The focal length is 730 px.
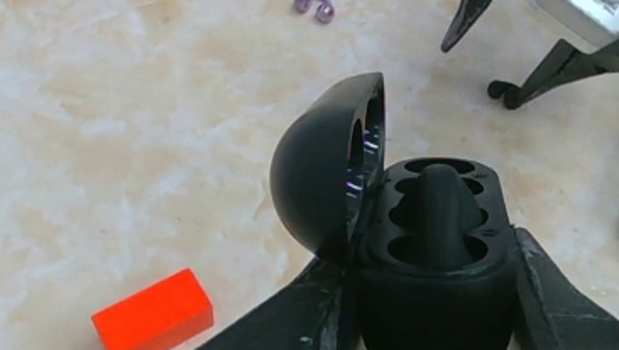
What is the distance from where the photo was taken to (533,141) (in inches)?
18.44

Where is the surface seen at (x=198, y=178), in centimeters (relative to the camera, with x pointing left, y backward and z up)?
(6.2, -44.1, -0.2)

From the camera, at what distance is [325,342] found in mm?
90

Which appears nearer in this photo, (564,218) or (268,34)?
(564,218)

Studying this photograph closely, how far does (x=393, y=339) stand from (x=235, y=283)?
12.10 inches

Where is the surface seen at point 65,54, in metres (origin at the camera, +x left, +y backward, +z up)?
(0.150, -0.489, 0.076)

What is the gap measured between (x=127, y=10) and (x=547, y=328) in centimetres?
46.9

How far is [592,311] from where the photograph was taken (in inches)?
3.67

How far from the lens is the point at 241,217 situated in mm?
427

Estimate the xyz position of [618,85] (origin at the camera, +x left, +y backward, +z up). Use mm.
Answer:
(-224, -501, 65)

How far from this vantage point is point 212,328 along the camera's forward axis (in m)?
0.387

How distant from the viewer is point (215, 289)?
401 millimetres

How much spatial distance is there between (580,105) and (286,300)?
1.427 feet

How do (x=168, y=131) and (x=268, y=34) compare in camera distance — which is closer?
(x=168, y=131)

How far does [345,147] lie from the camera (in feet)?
0.369

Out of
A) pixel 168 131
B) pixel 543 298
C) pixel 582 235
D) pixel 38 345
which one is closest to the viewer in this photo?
pixel 543 298

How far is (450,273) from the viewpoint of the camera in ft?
0.327

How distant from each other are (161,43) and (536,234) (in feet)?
0.891

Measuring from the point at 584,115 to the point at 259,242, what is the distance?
0.781 ft

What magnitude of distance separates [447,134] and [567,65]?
0.092 meters

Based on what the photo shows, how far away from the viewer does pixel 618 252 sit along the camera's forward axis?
1.382 feet

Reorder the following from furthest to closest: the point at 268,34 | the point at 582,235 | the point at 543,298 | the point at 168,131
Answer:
the point at 268,34 → the point at 168,131 → the point at 582,235 → the point at 543,298

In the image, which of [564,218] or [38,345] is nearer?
[38,345]
